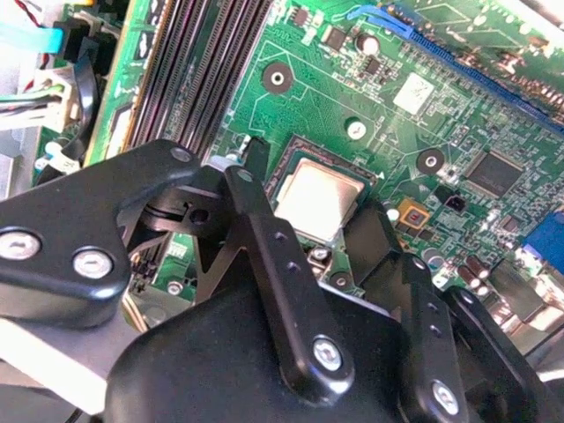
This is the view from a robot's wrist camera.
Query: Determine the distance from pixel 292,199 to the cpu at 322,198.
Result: Looks like 1.4 cm.
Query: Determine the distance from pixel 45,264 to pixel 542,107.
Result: Looks like 15.5 cm.
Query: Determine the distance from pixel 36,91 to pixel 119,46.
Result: Looks like 3.9 cm.
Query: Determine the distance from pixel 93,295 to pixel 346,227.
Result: Looks like 12.2 cm.
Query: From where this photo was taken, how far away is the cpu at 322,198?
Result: About 15.6 cm.
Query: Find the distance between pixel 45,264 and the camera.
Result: Estimated at 5.8 cm.
